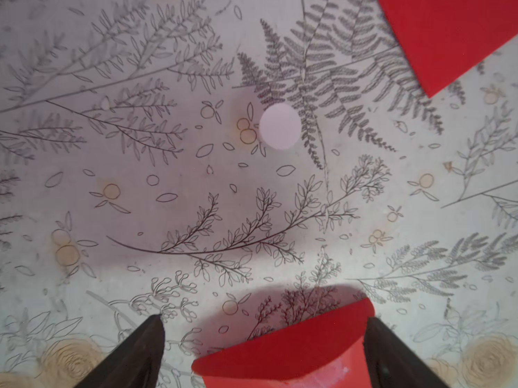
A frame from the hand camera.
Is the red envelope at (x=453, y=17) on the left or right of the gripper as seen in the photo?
Right.
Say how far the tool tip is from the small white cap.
~7.8 centimeters.
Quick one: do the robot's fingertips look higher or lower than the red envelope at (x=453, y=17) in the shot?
Lower.
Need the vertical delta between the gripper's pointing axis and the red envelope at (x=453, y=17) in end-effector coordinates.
Up by 10.9 centimeters.
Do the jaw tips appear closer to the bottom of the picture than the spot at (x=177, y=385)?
No.
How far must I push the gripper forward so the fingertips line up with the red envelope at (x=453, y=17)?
~8.3 centimeters.
